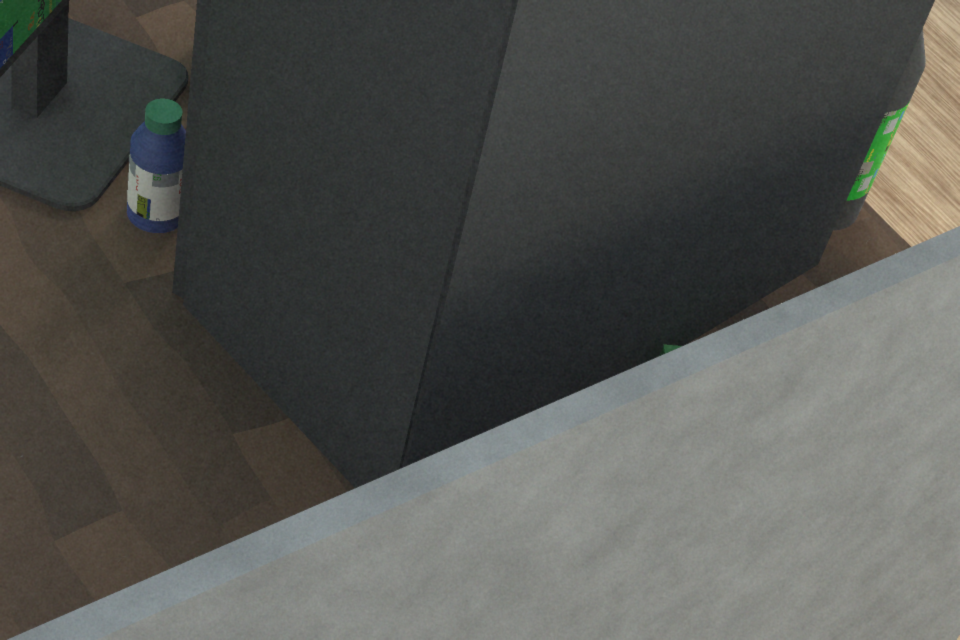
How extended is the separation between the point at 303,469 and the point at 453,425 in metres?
0.139

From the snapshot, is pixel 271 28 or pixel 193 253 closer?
pixel 271 28

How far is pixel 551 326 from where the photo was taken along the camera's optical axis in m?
1.450

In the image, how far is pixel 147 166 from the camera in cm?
159.3

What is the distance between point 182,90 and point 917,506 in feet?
2.474

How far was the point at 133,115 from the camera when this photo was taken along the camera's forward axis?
1.726 meters

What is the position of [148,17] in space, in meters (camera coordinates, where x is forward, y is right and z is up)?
(1.834, -0.316, 0.288)

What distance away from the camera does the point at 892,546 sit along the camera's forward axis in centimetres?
160.1

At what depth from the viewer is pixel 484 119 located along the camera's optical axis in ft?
3.882

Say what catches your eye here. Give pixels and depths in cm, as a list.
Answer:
- bottle [156, 168]: 159.3 cm

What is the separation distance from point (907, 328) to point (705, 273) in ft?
1.104

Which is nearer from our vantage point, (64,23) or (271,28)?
(271,28)

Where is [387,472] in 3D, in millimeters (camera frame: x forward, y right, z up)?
(1455, -70, -115)

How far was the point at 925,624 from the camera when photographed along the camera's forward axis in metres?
1.844

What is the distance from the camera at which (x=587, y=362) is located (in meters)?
1.545

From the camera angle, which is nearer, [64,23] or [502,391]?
[502,391]

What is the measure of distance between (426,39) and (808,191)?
543 mm

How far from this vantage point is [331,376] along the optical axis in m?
1.459
